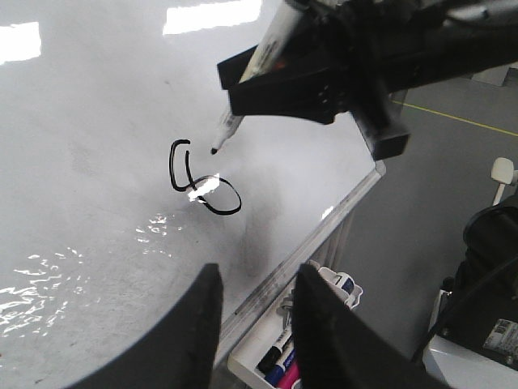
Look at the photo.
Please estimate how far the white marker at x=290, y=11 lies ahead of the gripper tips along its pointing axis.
15.2 cm
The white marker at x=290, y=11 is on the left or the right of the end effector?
right
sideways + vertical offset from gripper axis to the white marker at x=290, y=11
2.0 cm to the right / 8.1 cm up
